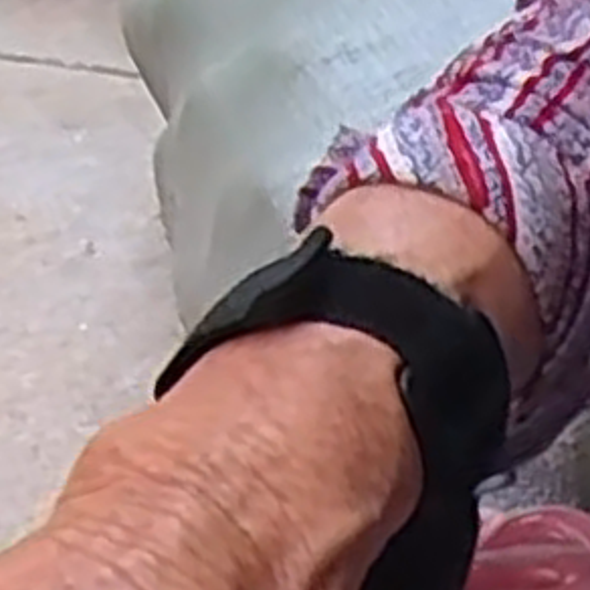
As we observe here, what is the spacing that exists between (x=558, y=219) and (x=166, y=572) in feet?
0.39

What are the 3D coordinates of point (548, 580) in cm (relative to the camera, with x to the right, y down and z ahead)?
(6.2, 6.9, 34.0)

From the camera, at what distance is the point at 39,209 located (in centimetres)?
124.6

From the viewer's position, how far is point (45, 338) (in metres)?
1.11

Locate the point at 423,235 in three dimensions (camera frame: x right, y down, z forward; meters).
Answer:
(0.025, -0.012, 0.271)

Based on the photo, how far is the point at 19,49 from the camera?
147.4 cm

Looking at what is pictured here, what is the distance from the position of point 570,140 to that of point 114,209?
97.8 centimetres

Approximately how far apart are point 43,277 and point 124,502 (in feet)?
3.18

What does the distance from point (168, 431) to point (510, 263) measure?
0.08m

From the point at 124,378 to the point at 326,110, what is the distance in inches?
15.36

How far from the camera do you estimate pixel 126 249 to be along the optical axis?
1.20 metres

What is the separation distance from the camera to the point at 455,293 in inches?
10.29

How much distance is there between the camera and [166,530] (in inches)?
8.37

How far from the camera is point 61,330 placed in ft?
3.66

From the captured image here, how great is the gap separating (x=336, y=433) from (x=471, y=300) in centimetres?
5.1

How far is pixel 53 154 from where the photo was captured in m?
1.30

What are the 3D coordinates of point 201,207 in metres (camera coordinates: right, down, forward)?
(-0.054, -0.051, 0.801)

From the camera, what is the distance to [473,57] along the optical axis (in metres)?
0.32
